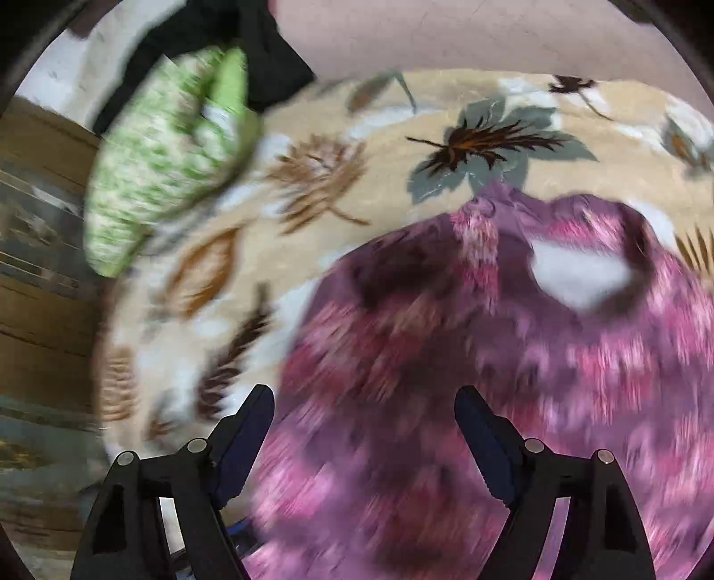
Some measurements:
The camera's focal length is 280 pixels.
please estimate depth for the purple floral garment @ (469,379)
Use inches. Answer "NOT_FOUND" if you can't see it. 3.9 inches.
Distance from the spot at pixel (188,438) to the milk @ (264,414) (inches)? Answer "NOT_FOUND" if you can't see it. NOT_FOUND
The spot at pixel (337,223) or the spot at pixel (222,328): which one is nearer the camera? The spot at pixel (337,223).
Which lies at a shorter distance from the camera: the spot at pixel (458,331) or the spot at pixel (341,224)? The spot at pixel (458,331).
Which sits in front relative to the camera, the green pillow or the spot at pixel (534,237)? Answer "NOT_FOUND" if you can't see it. The spot at pixel (534,237).
